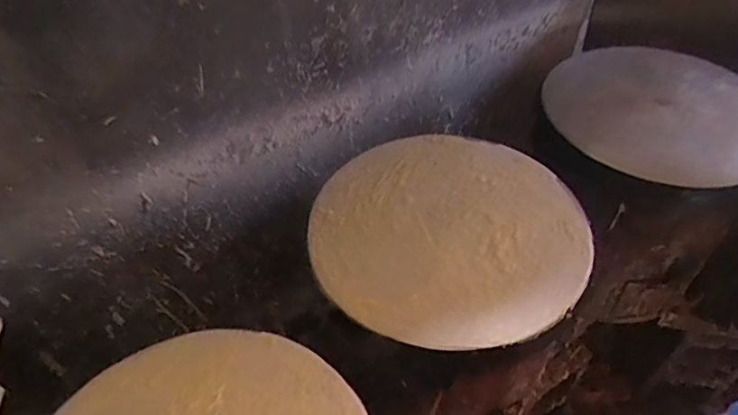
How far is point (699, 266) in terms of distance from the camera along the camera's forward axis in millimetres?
1000

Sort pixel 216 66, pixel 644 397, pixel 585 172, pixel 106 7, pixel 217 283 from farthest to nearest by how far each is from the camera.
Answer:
pixel 644 397, pixel 217 283, pixel 585 172, pixel 216 66, pixel 106 7

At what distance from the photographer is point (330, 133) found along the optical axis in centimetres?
98.6

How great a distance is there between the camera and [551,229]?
29.49 inches

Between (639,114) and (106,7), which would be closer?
(106,7)

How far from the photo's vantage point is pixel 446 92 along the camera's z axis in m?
1.126

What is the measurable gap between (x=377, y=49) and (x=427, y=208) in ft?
1.075

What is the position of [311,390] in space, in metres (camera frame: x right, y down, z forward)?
(-0.063, 0.201, 0.583)

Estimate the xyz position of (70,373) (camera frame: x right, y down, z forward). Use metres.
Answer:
(-0.539, 0.299, 0.956)

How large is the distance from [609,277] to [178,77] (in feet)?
2.761

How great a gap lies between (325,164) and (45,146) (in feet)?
1.530

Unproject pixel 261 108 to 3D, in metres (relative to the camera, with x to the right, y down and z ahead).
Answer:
(-0.175, -0.161, 0.861)

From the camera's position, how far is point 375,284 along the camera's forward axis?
689 millimetres

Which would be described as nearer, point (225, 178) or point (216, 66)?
point (216, 66)

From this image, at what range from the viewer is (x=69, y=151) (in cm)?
73.4

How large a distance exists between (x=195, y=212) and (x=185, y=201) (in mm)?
35

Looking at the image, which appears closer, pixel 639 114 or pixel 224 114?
pixel 224 114

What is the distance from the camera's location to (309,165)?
3.270ft

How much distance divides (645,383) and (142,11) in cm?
147.7

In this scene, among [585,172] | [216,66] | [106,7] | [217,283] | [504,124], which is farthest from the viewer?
[504,124]

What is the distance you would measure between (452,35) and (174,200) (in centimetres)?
59.4

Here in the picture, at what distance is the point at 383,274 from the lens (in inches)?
27.51

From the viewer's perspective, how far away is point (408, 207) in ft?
2.529
